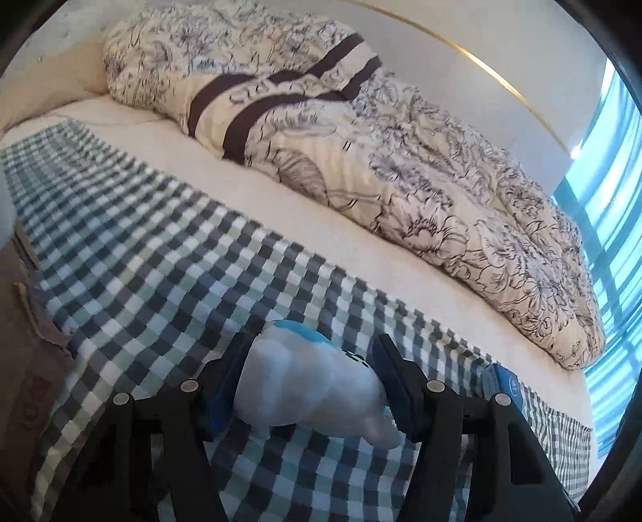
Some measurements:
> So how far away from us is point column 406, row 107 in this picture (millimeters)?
It's roughly 502 millimeters from the lens.
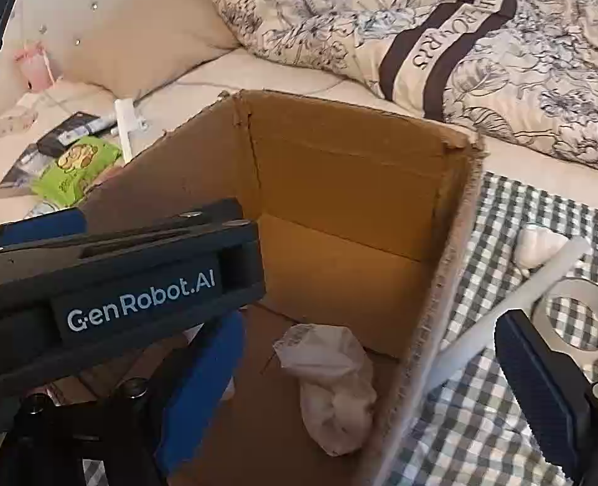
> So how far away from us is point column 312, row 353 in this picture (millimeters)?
It's roughly 250 millimeters from the lens.
